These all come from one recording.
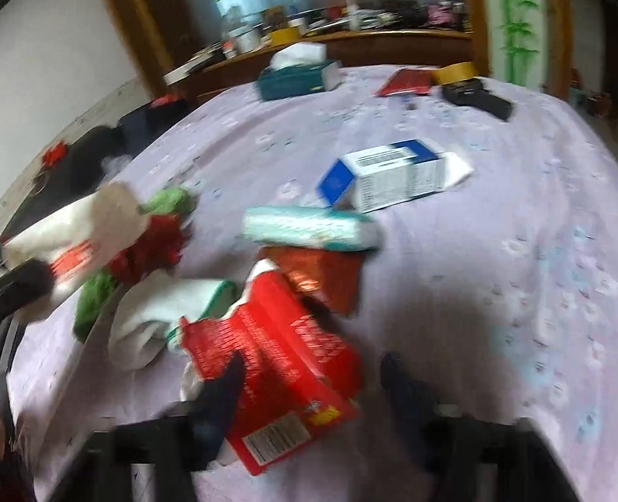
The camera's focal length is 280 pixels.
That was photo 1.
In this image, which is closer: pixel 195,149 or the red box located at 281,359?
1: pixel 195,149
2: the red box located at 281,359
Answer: 2
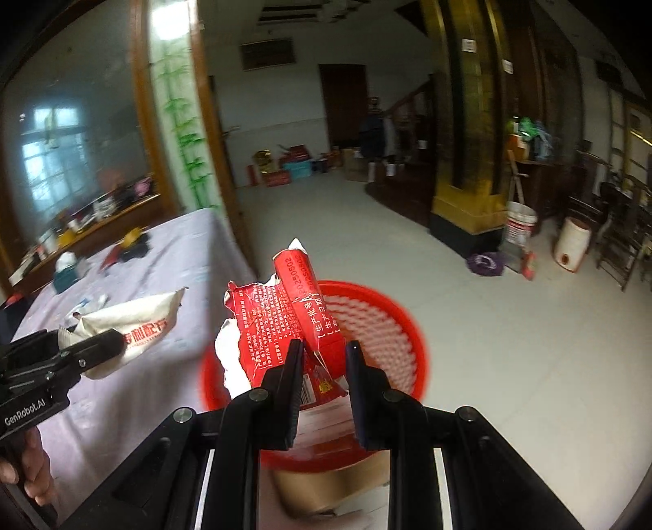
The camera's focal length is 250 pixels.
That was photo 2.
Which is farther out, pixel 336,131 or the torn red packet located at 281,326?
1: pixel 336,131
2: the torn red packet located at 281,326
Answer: 1
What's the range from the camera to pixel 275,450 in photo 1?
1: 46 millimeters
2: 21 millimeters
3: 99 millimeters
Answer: 3
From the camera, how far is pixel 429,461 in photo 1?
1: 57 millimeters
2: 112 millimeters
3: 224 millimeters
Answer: 1
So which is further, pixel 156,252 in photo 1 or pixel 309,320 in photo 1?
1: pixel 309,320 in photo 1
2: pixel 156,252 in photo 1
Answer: 2
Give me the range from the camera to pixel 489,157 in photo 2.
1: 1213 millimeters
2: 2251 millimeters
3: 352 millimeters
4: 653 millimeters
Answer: 1
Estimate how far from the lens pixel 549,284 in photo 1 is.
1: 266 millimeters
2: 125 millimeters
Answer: 2
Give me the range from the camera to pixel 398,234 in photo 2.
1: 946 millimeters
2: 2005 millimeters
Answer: 2
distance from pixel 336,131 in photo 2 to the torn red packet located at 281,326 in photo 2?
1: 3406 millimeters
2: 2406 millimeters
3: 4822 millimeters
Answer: 3
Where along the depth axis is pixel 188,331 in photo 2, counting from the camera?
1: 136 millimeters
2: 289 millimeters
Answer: 2
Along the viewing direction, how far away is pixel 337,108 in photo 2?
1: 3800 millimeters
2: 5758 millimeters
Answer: 1
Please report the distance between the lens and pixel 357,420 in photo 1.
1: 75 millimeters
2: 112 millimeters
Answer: 2
